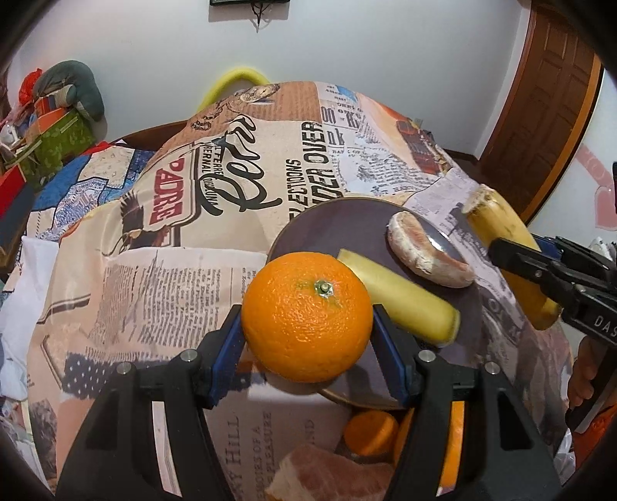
**Camera-to-point (254, 263) range in centimeters?**
~18.7 cm

**What distance is point (250, 255) from the camera at in centimeters?**
~19.1 cm

**Compute the depth of point (197, 261) in camera coordinates. [centimeters]**
~17.6 cm

